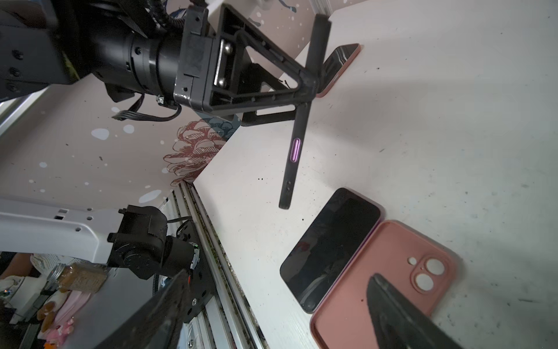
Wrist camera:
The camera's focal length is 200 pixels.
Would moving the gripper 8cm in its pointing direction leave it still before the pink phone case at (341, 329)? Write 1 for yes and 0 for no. 0
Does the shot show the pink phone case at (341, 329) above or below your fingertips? Below
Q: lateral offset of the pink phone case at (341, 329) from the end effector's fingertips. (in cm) 6.9cm right
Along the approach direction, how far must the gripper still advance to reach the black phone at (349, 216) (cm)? 14.2cm
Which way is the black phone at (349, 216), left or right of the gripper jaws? Right
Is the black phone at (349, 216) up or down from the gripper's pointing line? Down
